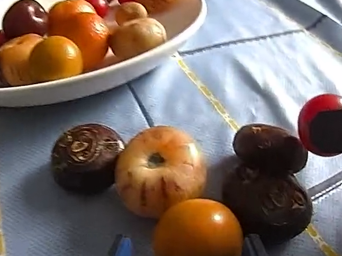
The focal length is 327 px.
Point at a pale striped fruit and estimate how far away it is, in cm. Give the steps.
Position in the image: (161, 170)
Opposite edges: (117, 192), (199, 150)
Apparent span = √((199 - 117)² + (192 - 150)²) = 92 px
Physical span ≈ 4.4 cm
Distance = focal length · physical span / apparent span = 327 · 4.4 / 92 = 15.6 cm
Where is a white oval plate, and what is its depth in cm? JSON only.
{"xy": [63, 94], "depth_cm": 19.2}
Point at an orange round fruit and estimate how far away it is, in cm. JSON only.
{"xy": [197, 240], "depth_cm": 12.0}
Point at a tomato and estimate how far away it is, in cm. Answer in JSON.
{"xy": [306, 124], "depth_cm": 14.3}
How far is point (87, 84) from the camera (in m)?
0.192
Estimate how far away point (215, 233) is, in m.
0.121
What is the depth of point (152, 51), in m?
0.202
